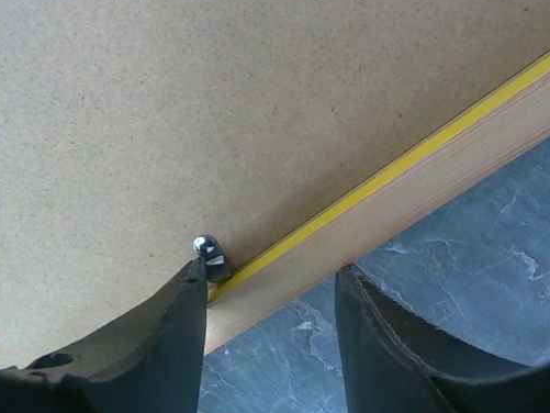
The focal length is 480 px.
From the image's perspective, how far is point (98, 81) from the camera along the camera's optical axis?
129 millimetres

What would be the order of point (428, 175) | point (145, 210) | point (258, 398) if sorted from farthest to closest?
1. point (258, 398)
2. point (145, 210)
3. point (428, 175)

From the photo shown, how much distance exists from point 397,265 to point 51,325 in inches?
4.87

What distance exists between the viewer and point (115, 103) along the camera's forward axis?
0.131 metres

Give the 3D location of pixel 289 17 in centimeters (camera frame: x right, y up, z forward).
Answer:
(0.4, 4.7, 11.7)

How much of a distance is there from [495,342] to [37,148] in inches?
6.54

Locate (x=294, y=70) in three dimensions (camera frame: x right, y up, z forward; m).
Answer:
(0.005, 0.035, 0.123)

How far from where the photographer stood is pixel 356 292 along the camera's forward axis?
0.360 ft

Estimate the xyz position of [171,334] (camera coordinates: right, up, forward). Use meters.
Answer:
(-0.019, -0.024, 0.089)

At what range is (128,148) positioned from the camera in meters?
0.136

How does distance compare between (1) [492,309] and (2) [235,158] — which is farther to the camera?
(1) [492,309]

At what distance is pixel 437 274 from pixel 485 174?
49 millimetres

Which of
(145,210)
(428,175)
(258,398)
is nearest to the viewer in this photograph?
(428,175)

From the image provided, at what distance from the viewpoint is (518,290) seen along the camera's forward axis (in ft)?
0.523

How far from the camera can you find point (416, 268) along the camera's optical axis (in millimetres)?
159

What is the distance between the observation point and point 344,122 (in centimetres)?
12.8

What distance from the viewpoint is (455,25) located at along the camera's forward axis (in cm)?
11.5

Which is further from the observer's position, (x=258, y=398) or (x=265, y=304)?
(x=258, y=398)

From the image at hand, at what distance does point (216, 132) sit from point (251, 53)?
0.024 meters

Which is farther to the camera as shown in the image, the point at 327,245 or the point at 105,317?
the point at 105,317

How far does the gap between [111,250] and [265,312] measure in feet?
0.174

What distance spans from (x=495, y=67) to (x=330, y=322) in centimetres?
10.0

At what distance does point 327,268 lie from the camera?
0.137m
